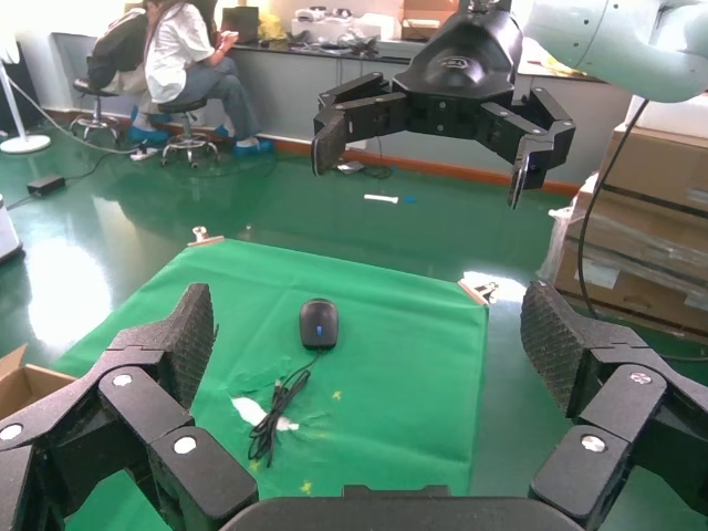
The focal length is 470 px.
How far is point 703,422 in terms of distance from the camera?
10.0cm

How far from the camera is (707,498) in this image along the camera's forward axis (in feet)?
0.332

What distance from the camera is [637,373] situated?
107 millimetres

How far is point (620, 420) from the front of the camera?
92 millimetres

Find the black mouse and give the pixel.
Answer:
(319, 323)

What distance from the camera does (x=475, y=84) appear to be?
0.313 meters

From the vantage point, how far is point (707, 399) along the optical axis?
0.103 m

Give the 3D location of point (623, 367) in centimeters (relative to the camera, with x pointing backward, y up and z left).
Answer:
(-10.8, -2.2, -5.9)

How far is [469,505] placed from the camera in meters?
0.072

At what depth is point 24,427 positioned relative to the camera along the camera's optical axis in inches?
3.53
